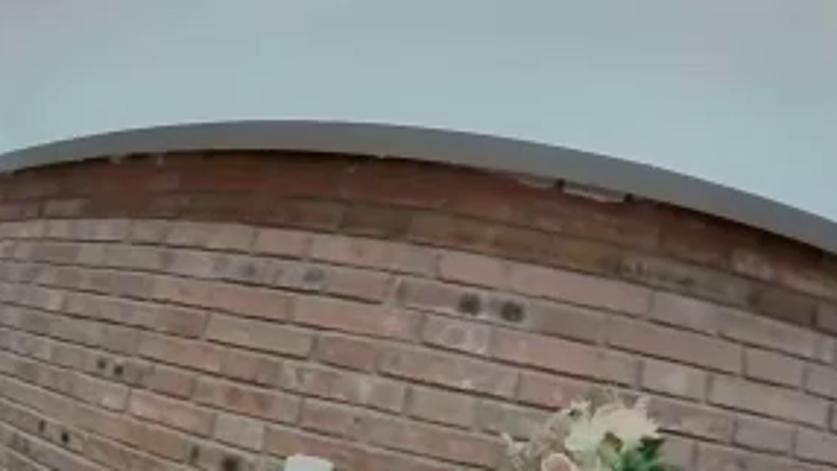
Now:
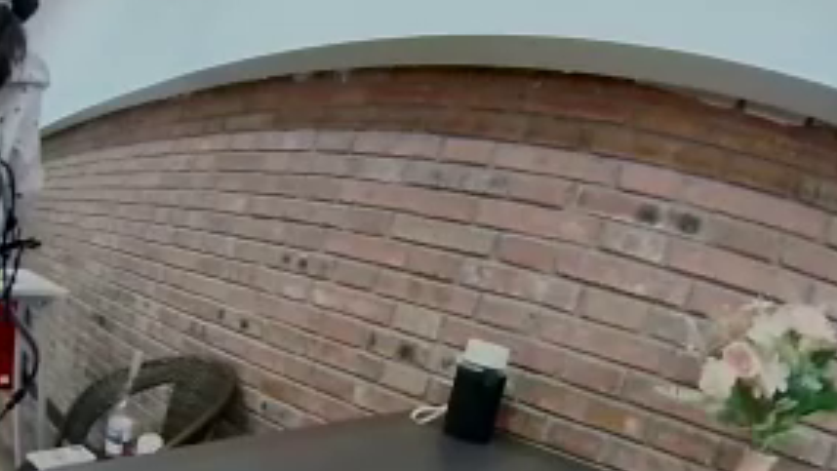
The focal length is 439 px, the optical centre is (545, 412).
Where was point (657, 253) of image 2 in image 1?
[481, 344]
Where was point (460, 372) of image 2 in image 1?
out of view
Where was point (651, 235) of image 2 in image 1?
[474, 326]
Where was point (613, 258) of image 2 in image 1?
[437, 353]
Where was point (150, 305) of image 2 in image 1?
out of view
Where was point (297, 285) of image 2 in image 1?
[114, 394]
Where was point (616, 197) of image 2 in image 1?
[436, 288]
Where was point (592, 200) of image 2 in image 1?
[411, 292]
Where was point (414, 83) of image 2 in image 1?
[229, 168]
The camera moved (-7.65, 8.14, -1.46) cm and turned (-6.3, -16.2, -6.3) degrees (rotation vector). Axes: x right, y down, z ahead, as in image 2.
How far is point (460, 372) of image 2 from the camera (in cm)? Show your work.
Same point in image 1: out of view, so can't triangulate
Depth by eye ≈ 67.9 cm
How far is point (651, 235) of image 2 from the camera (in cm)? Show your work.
Same point in image 1: (474, 326)
Lens distortion: too large to triangulate
Depth by eye ≈ 70.9 cm
